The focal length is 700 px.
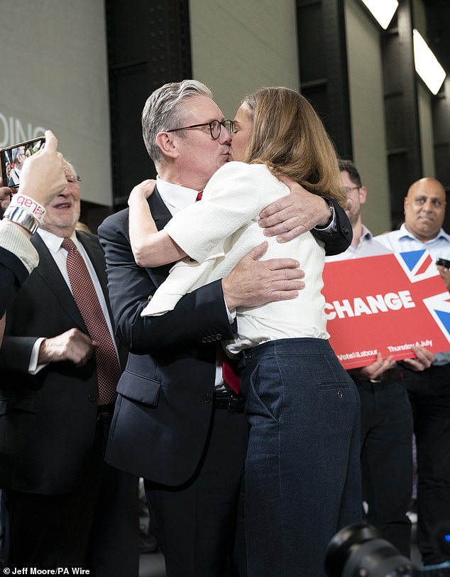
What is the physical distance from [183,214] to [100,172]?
207 inches

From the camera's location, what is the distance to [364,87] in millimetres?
11281

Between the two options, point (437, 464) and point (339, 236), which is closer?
point (339, 236)

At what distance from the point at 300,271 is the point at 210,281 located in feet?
0.82

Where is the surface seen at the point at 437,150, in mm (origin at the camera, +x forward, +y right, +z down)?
(13945, 4232, -2748)

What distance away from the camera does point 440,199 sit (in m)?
4.39

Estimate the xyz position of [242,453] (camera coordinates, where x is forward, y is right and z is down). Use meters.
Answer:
(1.97, 0.05, 0.46)

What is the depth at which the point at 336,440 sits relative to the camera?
1.74 meters

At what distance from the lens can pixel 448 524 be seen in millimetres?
1079

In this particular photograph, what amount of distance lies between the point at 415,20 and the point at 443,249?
10375 mm

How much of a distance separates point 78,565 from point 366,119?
993 cm

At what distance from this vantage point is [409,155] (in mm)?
11773

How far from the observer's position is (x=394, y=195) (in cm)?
1214

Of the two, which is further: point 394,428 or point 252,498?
point 394,428

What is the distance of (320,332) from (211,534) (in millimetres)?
636

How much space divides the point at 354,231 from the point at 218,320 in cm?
198

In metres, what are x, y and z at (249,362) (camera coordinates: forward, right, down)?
(1.80, 0.06, 0.19)

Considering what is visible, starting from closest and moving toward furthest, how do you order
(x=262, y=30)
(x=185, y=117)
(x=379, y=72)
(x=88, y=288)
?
(x=185, y=117) < (x=88, y=288) < (x=262, y=30) < (x=379, y=72)

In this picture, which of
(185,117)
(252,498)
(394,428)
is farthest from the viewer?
(394,428)

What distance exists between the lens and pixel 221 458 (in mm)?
1941

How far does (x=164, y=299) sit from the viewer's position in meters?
1.78

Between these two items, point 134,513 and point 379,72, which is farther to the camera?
point 379,72

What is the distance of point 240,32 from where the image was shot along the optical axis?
8.20 m
